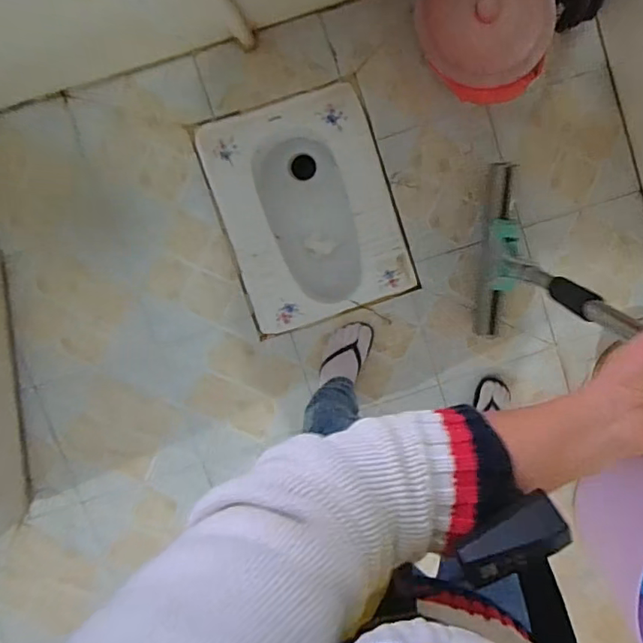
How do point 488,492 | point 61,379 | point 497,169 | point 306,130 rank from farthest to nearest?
point 61,379 > point 306,130 > point 497,169 > point 488,492

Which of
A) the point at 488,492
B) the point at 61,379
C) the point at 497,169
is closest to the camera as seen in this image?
the point at 488,492

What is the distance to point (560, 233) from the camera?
3.791 feet

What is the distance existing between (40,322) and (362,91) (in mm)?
877

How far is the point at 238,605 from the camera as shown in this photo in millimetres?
240

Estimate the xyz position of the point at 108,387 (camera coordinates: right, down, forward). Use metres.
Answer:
(-0.476, 0.140, 1.349)

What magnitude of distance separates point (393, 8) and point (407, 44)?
0.076 m

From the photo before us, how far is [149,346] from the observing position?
4.427 ft

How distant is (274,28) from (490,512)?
1.112 meters

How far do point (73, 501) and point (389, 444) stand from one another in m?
1.190

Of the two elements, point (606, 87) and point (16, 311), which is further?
point (16, 311)

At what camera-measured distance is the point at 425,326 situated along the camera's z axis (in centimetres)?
124.3

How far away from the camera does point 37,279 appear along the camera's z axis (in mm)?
1288

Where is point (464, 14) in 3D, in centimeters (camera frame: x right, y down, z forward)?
(26.4, -55.8, 87.8)

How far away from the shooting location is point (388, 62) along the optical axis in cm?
110.5

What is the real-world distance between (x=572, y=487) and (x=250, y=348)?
85.3cm

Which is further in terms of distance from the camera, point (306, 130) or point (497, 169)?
point (306, 130)

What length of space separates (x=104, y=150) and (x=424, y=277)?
775mm

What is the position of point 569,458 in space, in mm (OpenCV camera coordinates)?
(175, 93, 355)

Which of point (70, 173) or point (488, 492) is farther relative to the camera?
point (70, 173)

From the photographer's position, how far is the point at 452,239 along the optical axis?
3.916 feet

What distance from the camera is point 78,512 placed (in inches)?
52.45

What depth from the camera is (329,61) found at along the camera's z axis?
113.2 cm
